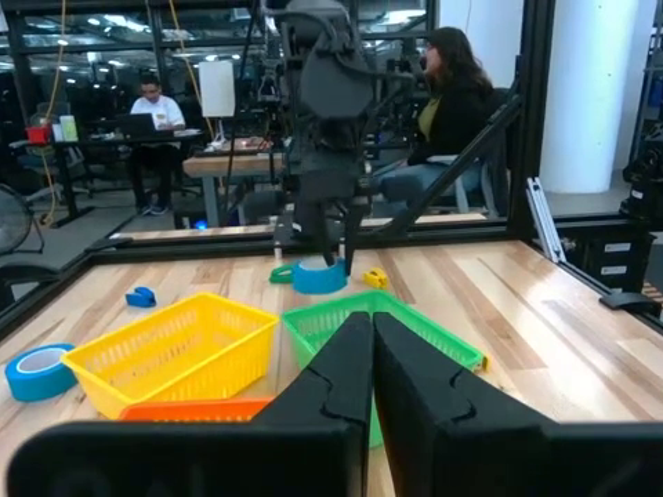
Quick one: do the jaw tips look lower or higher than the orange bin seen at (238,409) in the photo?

higher

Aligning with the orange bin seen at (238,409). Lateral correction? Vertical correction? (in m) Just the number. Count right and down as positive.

[-0.073, +0.143]

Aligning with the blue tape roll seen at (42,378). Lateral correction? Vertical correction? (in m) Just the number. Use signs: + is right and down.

[-0.271, +0.187]

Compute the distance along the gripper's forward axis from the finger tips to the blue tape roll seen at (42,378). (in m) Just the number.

0.238

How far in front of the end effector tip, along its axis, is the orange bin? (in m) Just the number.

0.146

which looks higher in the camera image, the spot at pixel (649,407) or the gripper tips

the gripper tips

